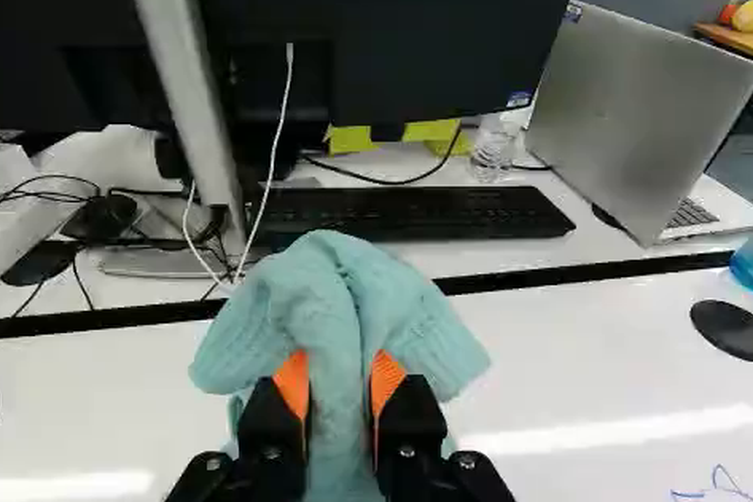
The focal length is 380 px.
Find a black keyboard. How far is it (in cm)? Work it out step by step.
Location: (379, 214)
Endpoints: (263, 218), (564, 215)
Apparent size = √((564 - 263)² + (218 - 215)²) = 301 px
Actual size ≈ 41.6 cm
Distance = focal length · actual size / apparent size = 380 · 41.6 / 301 = 52.5 cm
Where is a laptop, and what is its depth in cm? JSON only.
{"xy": [637, 105], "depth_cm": 47.7}
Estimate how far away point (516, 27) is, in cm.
41.5
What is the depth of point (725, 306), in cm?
44.8
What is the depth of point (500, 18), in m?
0.403
